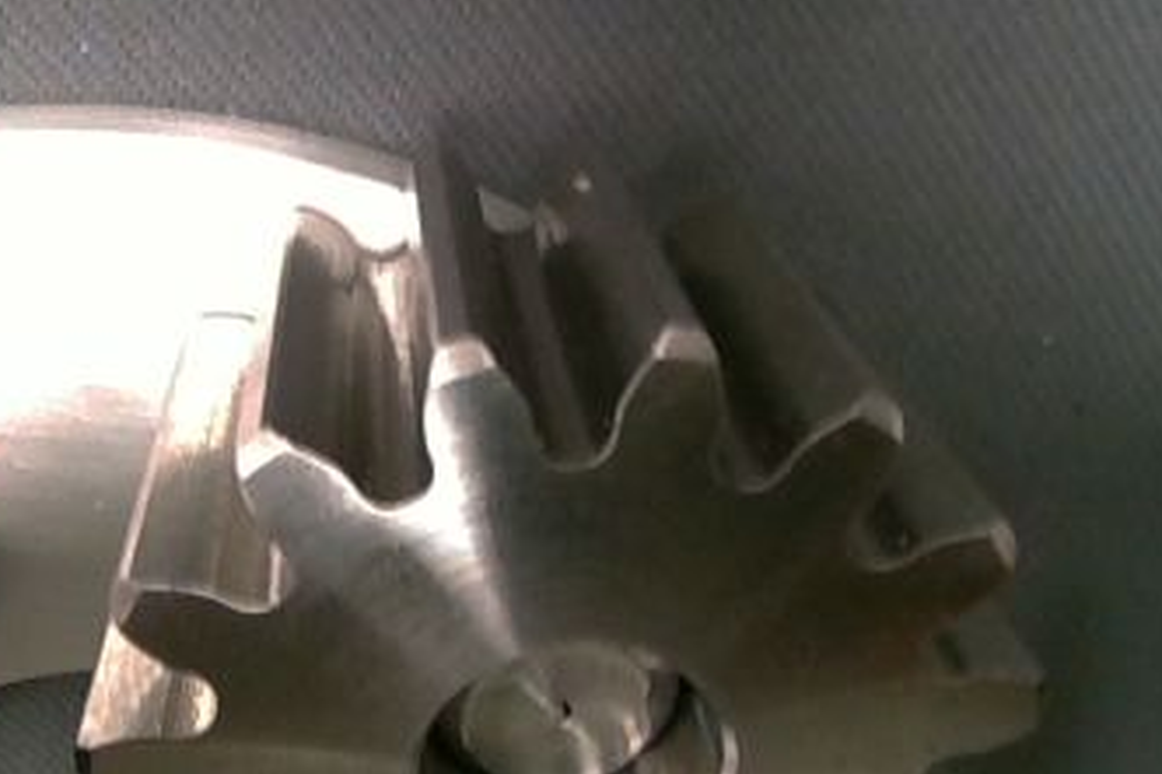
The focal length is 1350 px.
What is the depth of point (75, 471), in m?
0.099
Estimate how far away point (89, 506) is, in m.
0.100
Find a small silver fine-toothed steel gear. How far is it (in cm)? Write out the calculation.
Pixel: (551, 639)
Endpoints: (133, 532), (992, 747)
Span in pixels = sqrt((992 - 133)^2 + (747 - 532)^2) = 885 px
True span: about 4.9 cm
Depth = focal length * true span / span in pixels = 1350 * 4.9 / 885 = 7.5 cm
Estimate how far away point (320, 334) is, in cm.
7.9
